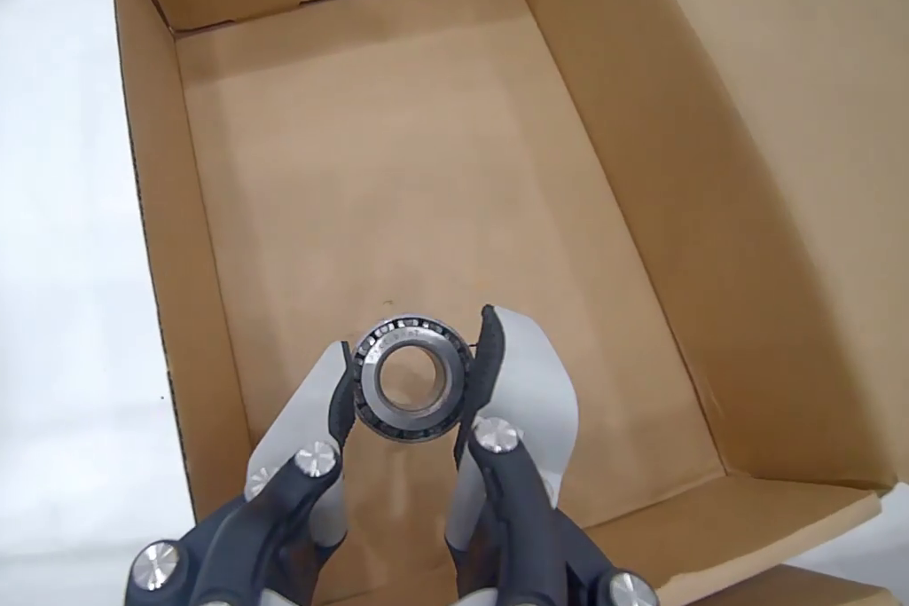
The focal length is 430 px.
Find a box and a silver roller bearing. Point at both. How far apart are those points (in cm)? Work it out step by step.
Box: pixel (675, 131), depth ≈ 16.7 cm
Silver roller bearing: pixel (423, 421), depth ≈ 12.5 cm
Offset across the image ≈ 15.4 cm
Depth offset = 16.7 − 12.5 = 4.2 cm
Total distance = √(offset across the image² + depth offset²) = √(15.4² + 4.2²) = 16.0 cm
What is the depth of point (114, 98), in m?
0.224
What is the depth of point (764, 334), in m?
0.150
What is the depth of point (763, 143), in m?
0.139
